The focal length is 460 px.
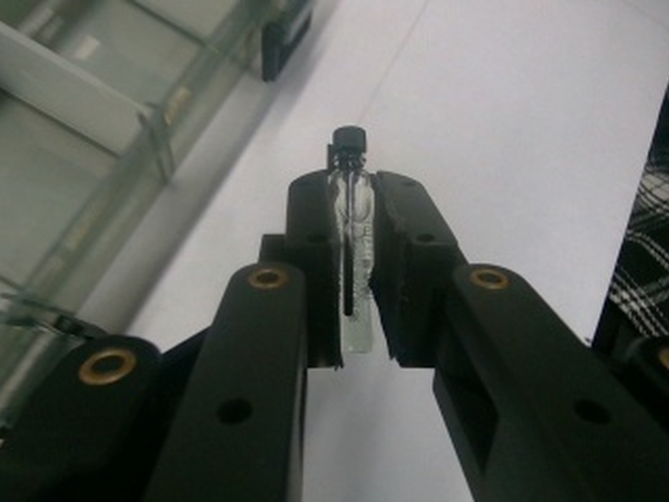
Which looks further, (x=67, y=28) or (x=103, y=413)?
(x=67, y=28)

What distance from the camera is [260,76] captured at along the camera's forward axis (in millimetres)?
154

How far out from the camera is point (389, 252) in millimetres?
96

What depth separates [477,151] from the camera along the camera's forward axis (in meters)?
0.169

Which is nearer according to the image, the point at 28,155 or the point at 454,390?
the point at 454,390

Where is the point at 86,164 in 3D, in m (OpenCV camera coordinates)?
(-0.074, -0.026, 0.133)

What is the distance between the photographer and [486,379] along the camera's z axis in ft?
0.221

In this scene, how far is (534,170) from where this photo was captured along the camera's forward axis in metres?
0.173

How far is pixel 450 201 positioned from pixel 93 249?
0.114 metres

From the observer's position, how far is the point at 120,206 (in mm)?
100

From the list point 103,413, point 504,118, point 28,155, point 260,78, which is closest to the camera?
point 103,413

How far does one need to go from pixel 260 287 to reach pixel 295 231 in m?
0.018

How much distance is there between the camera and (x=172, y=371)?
6.8 cm

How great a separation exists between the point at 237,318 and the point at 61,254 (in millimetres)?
46

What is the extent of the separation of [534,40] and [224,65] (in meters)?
0.138

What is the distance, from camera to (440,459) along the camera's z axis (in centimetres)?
13.9

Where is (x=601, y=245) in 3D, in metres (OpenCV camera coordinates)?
(0.100, -0.002, 0.172)
